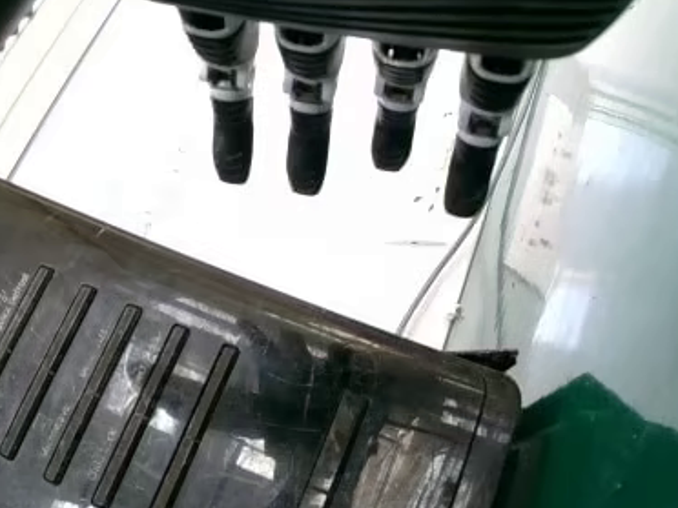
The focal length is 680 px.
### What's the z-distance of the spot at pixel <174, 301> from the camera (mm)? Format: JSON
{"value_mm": 201}

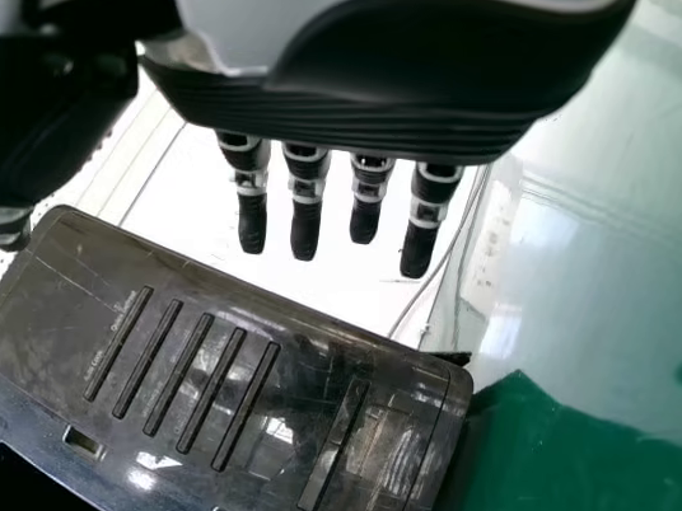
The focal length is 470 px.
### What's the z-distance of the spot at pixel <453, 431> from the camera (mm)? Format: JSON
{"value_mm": 190}

